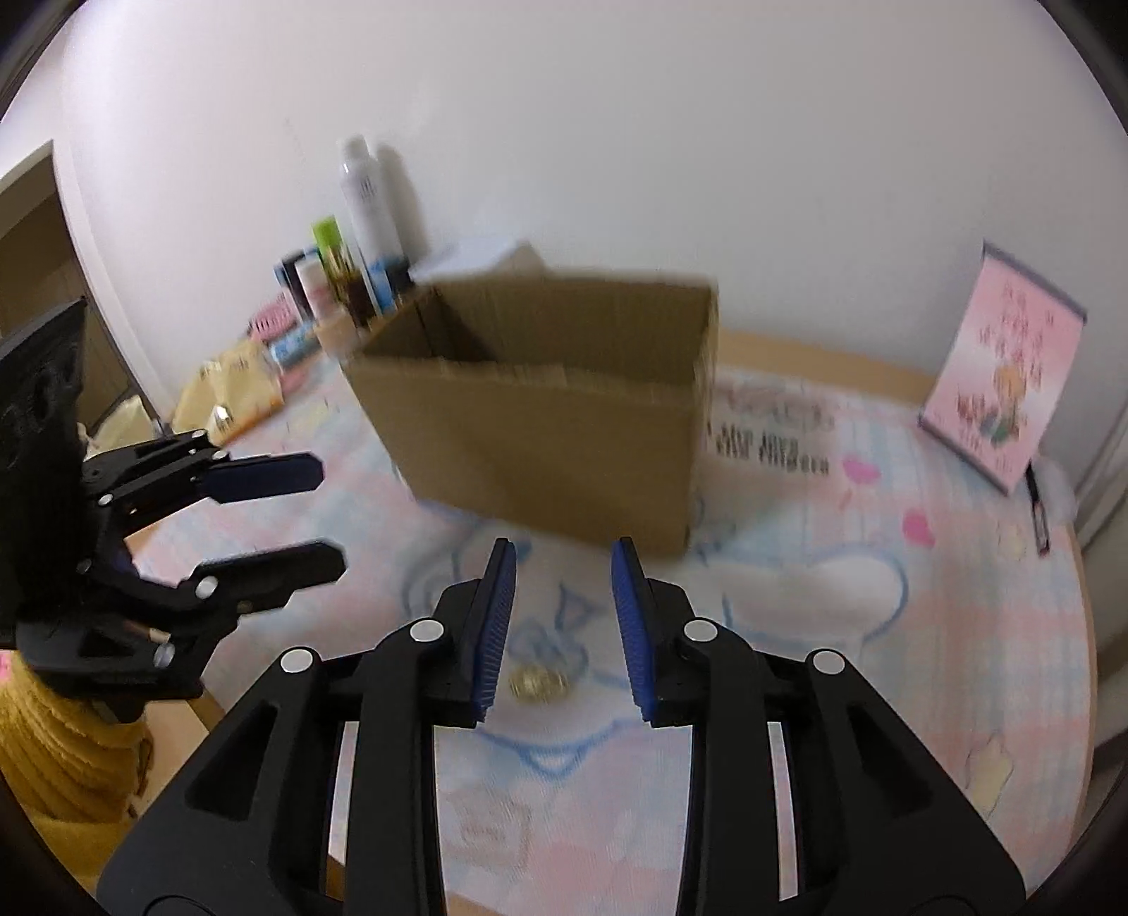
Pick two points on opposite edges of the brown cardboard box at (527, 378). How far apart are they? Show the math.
True size ≈ 13.9 cm
Opposite edges: (507, 519), (543, 277)
Size in the image = √((543 − 507)² + (519 − 277)²) = 245 px
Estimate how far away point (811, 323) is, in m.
0.358
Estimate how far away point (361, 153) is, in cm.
36.8
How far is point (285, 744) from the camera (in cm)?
4.4
